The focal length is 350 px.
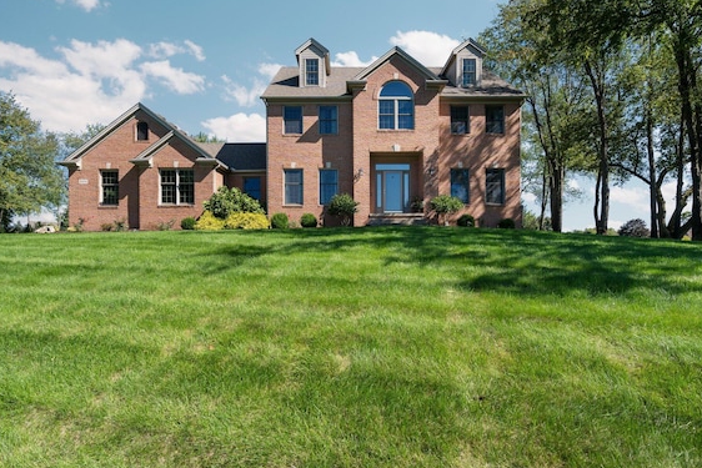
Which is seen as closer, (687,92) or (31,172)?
(687,92)

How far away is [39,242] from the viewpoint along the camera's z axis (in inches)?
394

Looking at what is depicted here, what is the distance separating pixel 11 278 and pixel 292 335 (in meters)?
6.10

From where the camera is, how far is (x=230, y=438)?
7.76ft

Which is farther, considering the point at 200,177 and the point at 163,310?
the point at 200,177

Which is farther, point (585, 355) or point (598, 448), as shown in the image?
point (585, 355)

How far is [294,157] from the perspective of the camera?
19.3 m

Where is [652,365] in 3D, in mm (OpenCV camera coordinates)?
(2669, 1162, 3142)

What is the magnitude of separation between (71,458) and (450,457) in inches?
96.5

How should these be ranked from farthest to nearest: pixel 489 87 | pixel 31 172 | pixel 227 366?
1. pixel 31 172
2. pixel 489 87
3. pixel 227 366

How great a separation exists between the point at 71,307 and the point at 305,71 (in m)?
18.6

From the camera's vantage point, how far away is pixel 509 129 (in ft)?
64.8

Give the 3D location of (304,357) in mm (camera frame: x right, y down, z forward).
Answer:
(-456, 1208, 3420)

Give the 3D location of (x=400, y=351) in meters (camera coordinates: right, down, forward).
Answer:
(0.49, 1.16, 3.48)

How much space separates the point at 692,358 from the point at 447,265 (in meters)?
3.49

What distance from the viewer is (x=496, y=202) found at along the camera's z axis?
19.5 m

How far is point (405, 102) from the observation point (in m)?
19.0

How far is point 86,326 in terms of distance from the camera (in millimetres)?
4283

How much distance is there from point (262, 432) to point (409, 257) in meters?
4.90

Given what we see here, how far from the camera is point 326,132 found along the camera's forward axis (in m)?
19.5

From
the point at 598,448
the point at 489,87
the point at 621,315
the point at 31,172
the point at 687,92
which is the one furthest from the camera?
the point at 31,172

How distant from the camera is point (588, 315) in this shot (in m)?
4.20

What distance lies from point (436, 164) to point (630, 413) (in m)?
17.2
